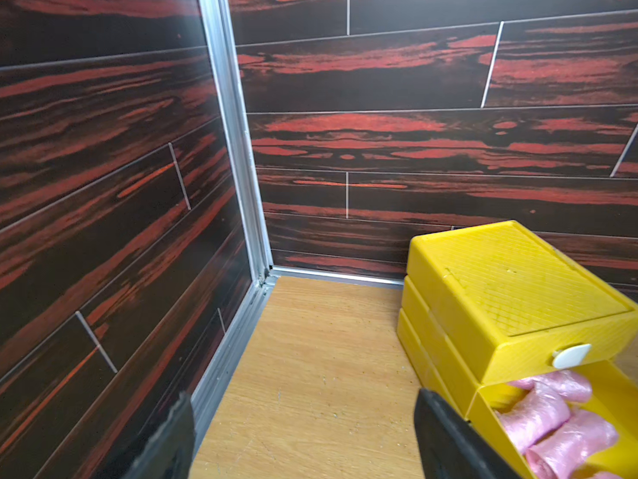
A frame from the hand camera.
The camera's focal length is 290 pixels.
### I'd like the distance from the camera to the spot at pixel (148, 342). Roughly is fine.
43 centimetres

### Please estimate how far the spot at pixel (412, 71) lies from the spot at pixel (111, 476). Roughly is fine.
56 centimetres

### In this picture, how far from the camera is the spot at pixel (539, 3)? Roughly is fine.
42 centimetres

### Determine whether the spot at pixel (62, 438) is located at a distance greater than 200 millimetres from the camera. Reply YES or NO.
YES

